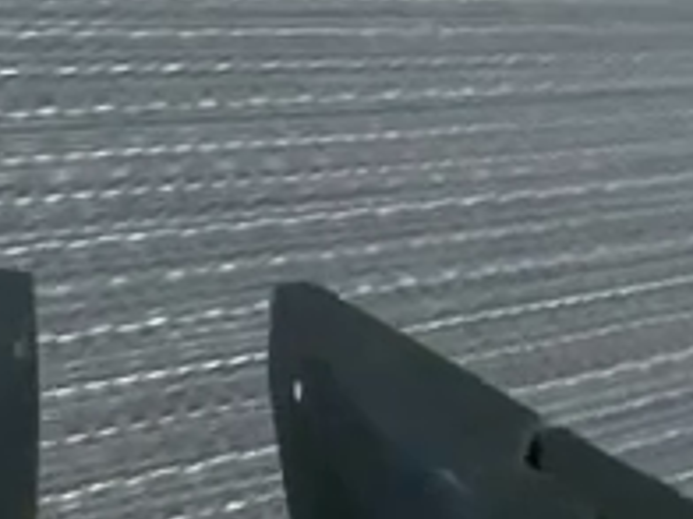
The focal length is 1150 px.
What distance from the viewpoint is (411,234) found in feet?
0.711

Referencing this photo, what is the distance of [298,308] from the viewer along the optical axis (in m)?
0.103

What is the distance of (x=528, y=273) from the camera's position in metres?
0.232

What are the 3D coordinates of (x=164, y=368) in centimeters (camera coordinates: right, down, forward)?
(-2.8, 1.7, 17.7)

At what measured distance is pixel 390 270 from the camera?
21.1 cm

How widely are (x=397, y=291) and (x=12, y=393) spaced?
0.135m

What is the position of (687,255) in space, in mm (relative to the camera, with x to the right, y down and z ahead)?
(68, -2, 263)

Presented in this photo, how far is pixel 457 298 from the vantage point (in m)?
0.219

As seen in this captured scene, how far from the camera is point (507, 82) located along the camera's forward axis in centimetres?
24.6

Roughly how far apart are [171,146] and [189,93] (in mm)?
11

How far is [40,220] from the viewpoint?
6.71 inches

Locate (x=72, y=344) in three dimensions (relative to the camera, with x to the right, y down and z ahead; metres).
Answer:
(-0.040, 0.013, 0.168)

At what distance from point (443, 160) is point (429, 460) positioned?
6.06 inches

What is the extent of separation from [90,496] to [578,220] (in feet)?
0.402

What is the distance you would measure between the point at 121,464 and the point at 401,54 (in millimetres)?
103

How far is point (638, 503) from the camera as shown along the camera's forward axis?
0.073 m

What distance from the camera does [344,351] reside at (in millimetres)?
93

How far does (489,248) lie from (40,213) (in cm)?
9.2
